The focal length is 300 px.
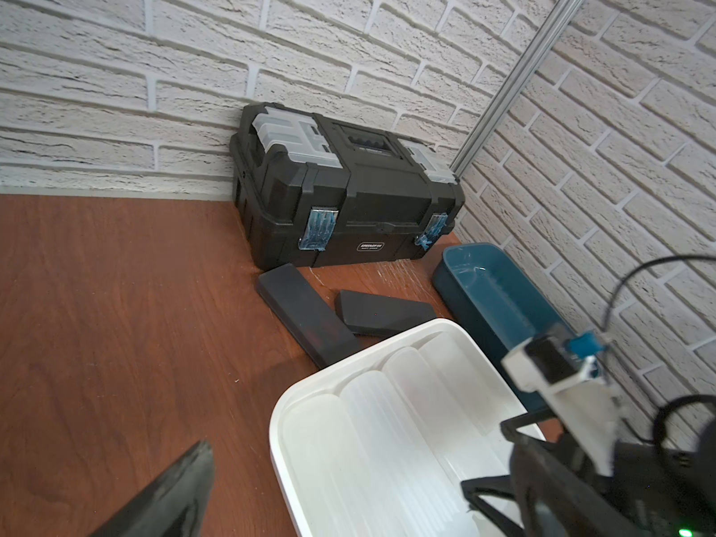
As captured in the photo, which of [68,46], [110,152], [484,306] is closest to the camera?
[68,46]

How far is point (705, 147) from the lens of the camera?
1.666 ft

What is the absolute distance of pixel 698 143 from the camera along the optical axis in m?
0.513

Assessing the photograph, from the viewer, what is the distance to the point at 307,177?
1.339ft

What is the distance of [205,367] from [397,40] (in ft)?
1.930

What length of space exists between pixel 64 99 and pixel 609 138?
3.009 ft

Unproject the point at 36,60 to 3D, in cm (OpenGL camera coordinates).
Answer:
(-37.7, 22.9, -36.9)

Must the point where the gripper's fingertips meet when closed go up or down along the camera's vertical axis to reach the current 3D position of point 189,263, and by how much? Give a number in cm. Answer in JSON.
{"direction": "up", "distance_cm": 6.0}

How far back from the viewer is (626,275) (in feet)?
1.989

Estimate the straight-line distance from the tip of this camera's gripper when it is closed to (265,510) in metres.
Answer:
0.296

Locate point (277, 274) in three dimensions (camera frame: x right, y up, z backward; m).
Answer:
(-0.126, -0.010, -0.479)

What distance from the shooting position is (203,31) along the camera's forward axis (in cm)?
42.0

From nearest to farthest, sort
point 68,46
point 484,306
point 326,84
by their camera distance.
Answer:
point 68,46 → point 326,84 → point 484,306

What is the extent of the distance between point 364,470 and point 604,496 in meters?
0.219

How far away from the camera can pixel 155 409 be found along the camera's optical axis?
326 millimetres

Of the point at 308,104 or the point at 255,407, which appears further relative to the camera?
the point at 308,104

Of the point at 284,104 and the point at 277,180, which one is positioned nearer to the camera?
the point at 277,180

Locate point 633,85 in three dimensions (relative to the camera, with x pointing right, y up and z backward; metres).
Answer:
(0.527, 0.328, -0.573)

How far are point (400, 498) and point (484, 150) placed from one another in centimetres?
78.8

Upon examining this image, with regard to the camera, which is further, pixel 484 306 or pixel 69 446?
pixel 484 306

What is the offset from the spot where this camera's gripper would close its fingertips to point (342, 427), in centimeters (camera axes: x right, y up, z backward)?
(-2.1, -12.2, -25.8)

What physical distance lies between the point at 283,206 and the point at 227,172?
0.771ft

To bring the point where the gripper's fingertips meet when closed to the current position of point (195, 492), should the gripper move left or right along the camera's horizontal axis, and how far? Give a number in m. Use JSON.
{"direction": "left", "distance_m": 0.047}

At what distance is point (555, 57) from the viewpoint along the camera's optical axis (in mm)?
670

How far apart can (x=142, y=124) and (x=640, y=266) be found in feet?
3.006

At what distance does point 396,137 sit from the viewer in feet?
2.014

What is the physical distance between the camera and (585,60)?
24.71 inches
